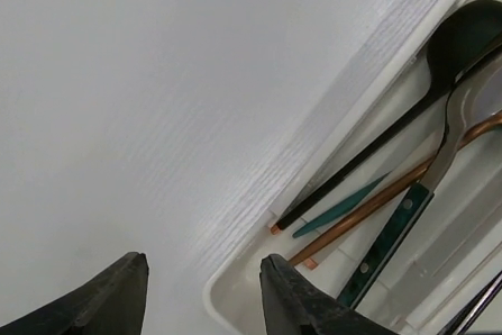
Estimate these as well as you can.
the teal handle at pixel (418, 198) left-right offset from the jaws: right by 0.12 m
side shift to align with the black spoon: right by 0.13 m
the black spoon along-axis offset from the jaw tips: 0.12 m
the teal handle at pixel (418, 198) axial distance ahead of gripper: 0.07 m
